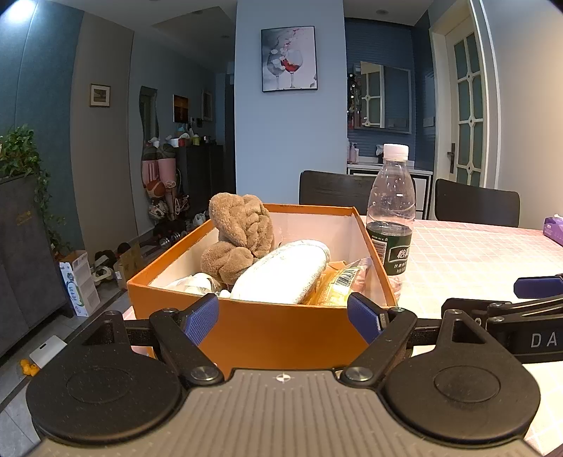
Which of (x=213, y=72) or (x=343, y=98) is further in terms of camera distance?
(x=213, y=72)

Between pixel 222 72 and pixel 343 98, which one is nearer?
pixel 343 98

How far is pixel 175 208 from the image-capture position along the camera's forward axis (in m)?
2.714

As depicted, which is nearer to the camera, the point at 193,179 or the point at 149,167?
the point at 149,167

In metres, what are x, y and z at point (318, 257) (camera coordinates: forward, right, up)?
(0.247, 0.033, -0.021)

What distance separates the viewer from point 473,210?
0.798 meters

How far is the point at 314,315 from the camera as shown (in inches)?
5.76

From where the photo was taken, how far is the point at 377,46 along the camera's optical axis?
202.5cm

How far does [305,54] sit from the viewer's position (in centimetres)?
169.1

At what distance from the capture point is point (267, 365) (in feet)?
0.553

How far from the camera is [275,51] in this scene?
1705mm

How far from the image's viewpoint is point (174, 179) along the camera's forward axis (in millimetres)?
2710

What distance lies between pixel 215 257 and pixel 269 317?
0.343ft

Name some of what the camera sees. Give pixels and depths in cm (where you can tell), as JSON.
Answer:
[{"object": "brown plush toy", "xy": [239, 229], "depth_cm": 25.3}, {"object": "yellow packet", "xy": [338, 281]}, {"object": "orange cardboard box", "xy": [253, 327], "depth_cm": 15.7}, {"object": "purple tissue pack", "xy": [553, 230]}]

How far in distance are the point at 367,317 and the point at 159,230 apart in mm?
2754

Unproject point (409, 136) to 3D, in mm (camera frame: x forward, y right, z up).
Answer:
(2319, 1280, 1007)

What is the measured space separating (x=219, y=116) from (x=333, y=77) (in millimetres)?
2622

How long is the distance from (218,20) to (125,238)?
2.556 m
